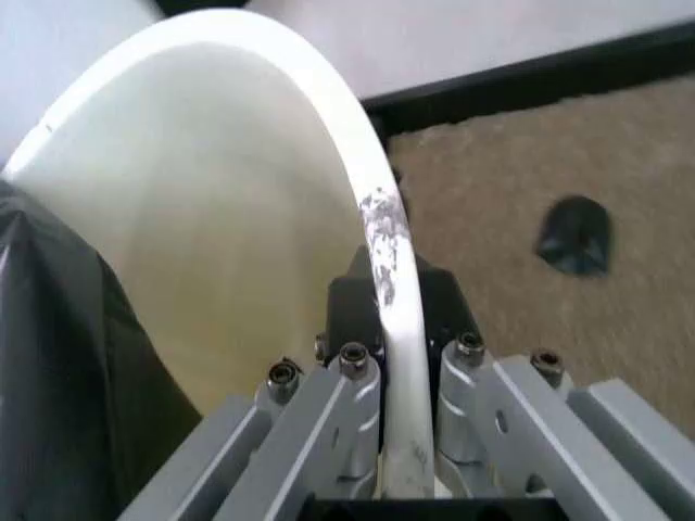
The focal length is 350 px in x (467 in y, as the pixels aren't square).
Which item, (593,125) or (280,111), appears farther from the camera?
(593,125)

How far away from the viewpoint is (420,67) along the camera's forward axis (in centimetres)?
36.5

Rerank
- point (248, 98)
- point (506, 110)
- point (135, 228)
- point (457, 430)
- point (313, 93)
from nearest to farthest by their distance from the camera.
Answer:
point (457, 430), point (313, 93), point (248, 98), point (135, 228), point (506, 110)

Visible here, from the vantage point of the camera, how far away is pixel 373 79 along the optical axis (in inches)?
15.17

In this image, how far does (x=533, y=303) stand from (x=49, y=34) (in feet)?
1.803

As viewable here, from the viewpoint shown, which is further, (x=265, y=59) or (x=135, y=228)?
(x=135, y=228)

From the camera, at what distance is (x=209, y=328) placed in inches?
9.30

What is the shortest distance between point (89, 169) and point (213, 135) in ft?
0.214

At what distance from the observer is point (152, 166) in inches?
7.39

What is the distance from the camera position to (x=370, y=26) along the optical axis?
0.330 m

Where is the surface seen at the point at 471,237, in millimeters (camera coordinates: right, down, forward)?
(141, -21, 389)

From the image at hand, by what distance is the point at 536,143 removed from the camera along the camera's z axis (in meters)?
0.383

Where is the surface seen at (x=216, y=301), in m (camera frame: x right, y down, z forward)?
(-0.084, 0.019, 0.232)

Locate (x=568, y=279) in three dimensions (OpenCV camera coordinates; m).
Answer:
(0.218, 0.013, 0.340)

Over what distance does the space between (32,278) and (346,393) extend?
0.436 feet

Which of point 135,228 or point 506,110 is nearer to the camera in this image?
point 135,228

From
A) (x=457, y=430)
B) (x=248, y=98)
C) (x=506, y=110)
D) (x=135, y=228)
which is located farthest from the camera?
(x=506, y=110)

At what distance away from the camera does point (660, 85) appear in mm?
342

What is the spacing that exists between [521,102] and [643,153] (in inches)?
4.67

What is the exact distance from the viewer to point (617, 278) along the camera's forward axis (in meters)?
0.323

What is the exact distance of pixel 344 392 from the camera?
0.077 meters

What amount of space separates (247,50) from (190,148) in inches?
2.65

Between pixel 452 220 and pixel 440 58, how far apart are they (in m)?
0.131
